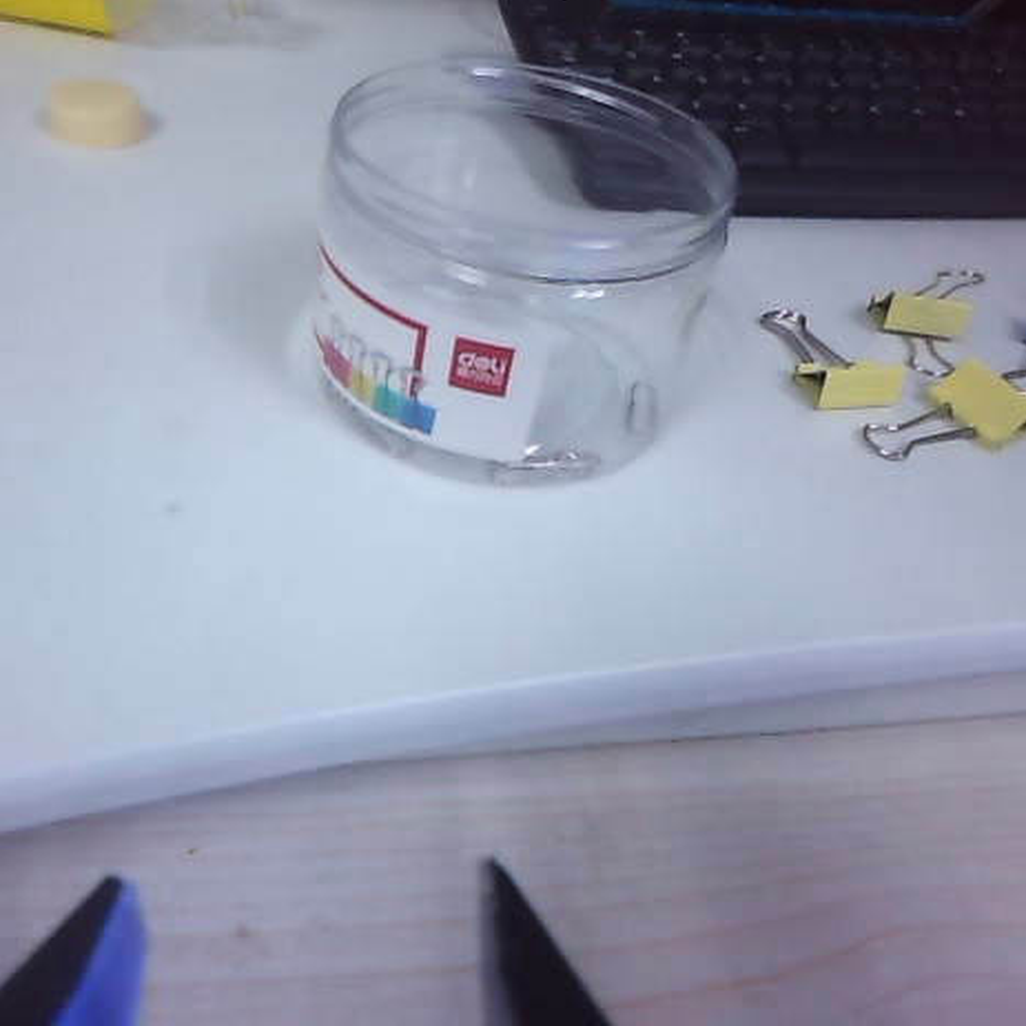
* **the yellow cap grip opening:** 1.3 inches.
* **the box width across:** 3.6 inches.
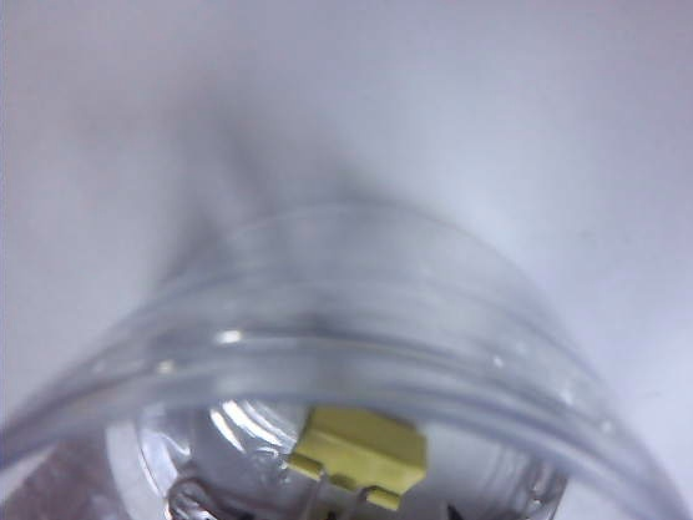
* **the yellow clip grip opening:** 0.7 inches.
